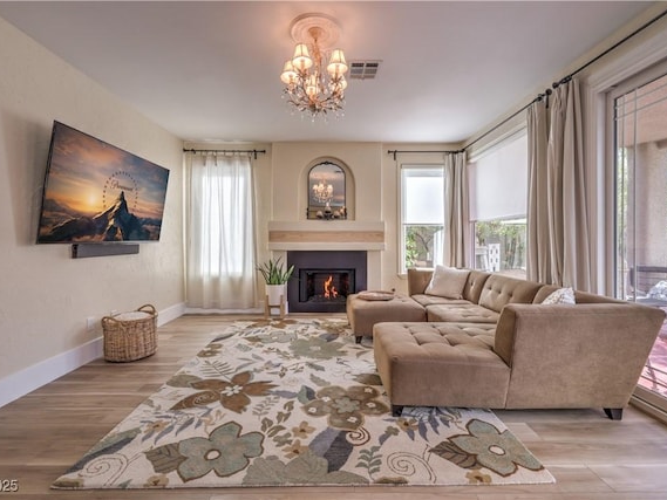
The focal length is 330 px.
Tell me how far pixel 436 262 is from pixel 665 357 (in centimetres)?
328

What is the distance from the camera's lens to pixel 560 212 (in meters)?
2.95

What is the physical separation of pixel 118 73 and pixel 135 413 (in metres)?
2.95

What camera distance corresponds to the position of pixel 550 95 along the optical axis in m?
3.15

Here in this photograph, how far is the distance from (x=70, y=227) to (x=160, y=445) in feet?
6.57

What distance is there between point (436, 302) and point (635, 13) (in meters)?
2.87

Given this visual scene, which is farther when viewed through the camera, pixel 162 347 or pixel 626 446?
pixel 162 347

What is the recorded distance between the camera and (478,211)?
4.91 m

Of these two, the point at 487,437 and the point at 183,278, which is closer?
the point at 487,437

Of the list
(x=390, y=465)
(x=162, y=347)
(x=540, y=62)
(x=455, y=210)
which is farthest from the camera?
(x=455, y=210)

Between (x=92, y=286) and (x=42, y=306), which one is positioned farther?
(x=92, y=286)

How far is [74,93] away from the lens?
9.57ft

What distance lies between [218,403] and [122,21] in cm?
278

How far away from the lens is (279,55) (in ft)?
8.96

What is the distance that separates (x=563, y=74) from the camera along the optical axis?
304 cm

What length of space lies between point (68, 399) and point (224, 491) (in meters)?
1.65

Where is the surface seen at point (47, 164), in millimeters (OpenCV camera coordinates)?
(-2174, -651, 2435)

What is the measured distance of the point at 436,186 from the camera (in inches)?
216

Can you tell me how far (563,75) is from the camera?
9.98 feet

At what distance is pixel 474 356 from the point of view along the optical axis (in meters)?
2.06

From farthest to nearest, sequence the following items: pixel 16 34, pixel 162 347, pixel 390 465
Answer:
pixel 162 347
pixel 16 34
pixel 390 465

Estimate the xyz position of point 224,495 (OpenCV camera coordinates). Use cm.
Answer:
(-50, 113, 148)

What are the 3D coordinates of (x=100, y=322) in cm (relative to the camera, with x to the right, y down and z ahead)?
(-235, 73, 324)
